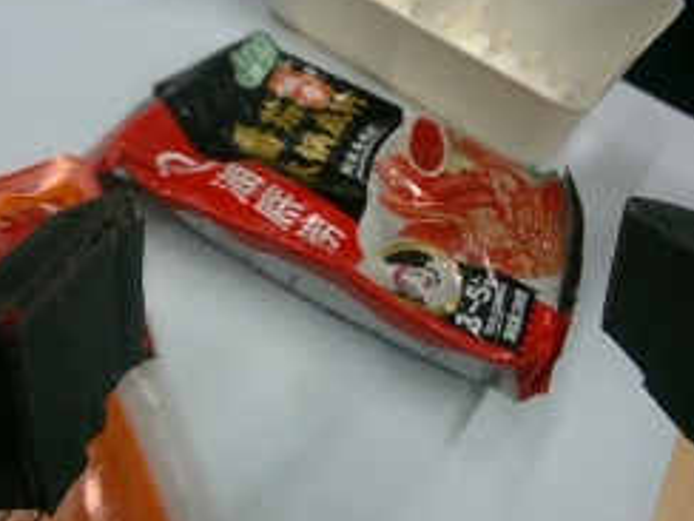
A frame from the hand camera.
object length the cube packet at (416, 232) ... 19.6 cm.
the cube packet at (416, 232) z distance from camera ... 26.3 cm.
